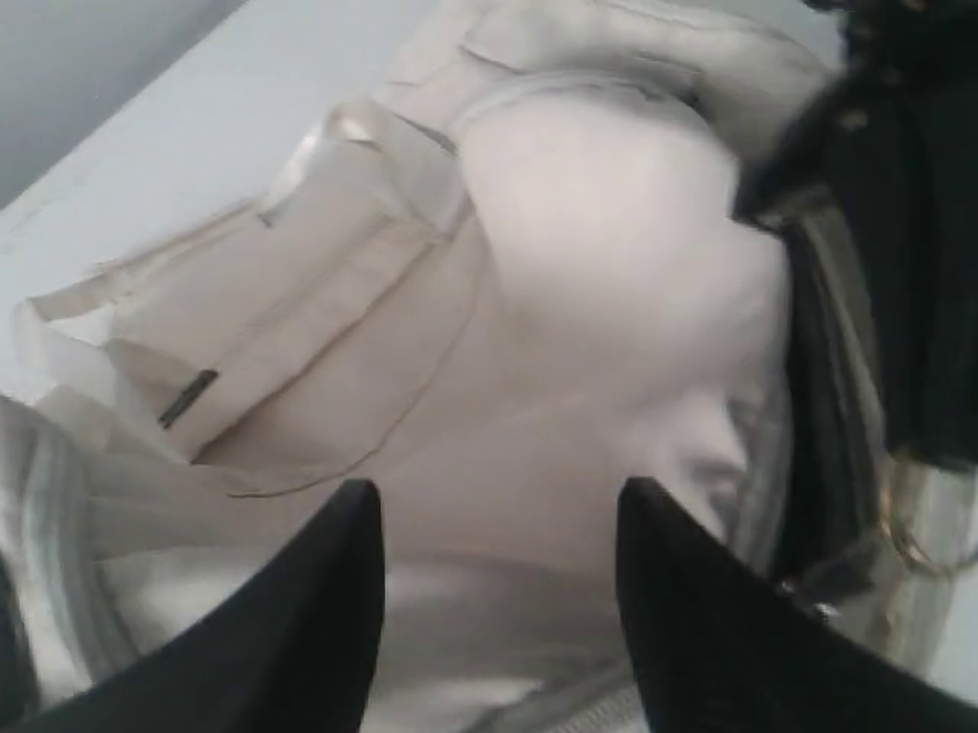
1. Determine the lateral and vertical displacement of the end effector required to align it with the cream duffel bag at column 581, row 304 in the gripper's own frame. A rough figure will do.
4 cm to the right, 3 cm down
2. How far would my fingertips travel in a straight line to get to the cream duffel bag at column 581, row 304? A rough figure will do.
21 cm
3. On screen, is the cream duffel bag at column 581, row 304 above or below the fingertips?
above
